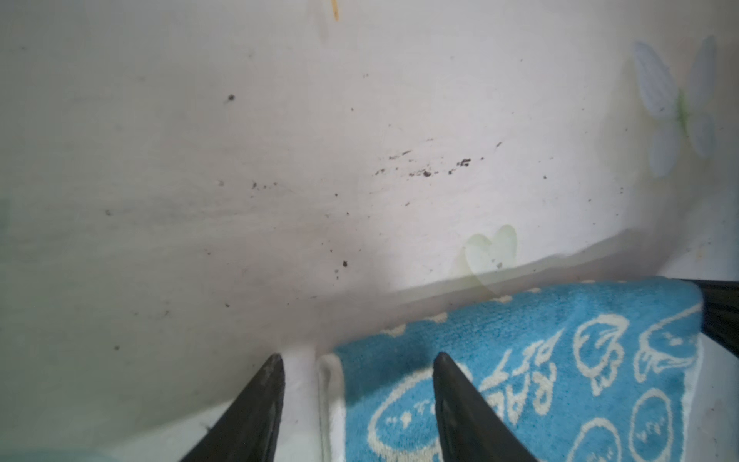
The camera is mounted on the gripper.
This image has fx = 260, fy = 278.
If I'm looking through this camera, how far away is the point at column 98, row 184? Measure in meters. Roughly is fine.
0.08

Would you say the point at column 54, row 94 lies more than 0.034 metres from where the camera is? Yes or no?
Yes.

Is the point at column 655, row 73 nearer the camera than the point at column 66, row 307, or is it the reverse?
point at column 66, row 307

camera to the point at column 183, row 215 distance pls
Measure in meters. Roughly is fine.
0.09

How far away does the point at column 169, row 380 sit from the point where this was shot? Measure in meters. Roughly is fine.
0.09

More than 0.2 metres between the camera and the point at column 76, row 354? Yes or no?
No.

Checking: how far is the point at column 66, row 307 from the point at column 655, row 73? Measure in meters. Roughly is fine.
0.31

